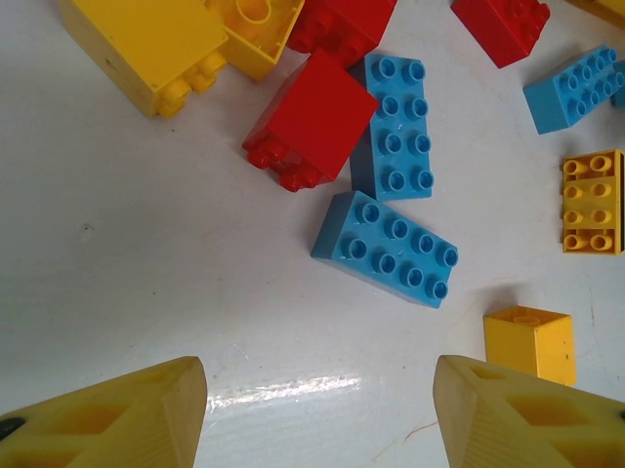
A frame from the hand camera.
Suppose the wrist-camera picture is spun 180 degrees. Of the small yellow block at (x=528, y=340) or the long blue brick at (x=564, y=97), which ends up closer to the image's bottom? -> the long blue brick
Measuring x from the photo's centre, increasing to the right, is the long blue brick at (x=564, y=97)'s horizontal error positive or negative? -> positive
